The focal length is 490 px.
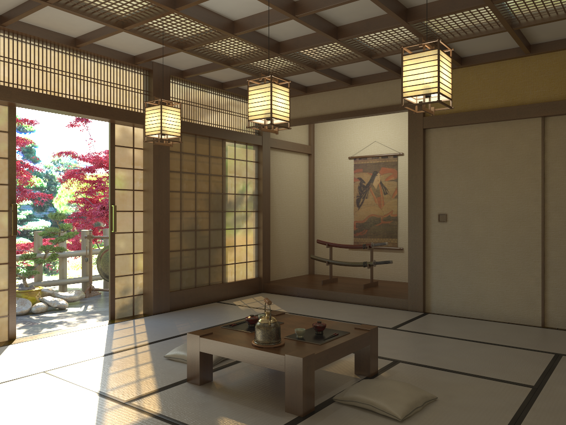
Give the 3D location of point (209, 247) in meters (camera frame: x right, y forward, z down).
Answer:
(-0.99, 6.66, 0.47)

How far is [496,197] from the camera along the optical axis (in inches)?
216

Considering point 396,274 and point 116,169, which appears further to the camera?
point 396,274

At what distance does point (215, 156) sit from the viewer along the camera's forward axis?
675 centimetres

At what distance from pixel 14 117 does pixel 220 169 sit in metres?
2.75

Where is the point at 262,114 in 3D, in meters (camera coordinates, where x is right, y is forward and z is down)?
(-0.14, 3.43, -0.69)

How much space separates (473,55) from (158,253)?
4.32 metres

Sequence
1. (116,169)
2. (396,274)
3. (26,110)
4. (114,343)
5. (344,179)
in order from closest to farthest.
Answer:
(114,343) → (116,169) → (396,274) → (344,179) → (26,110)

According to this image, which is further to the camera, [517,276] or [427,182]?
[427,182]

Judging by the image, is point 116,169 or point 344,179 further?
point 344,179

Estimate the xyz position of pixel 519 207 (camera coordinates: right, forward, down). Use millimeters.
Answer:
(2583, 5359, -57)

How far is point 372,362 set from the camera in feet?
11.9

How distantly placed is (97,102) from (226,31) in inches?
67.8

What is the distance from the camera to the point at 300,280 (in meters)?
7.79

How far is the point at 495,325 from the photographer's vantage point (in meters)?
5.23

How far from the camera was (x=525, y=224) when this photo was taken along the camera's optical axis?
532 centimetres

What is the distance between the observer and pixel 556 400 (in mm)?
3150

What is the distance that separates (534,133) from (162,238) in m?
4.36

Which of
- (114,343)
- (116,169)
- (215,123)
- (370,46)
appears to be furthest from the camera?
(215,123)

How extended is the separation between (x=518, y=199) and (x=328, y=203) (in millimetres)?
3543

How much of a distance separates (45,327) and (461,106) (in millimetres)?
5434

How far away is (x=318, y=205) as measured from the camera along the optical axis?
28.0 feet

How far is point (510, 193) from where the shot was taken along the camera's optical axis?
541cm
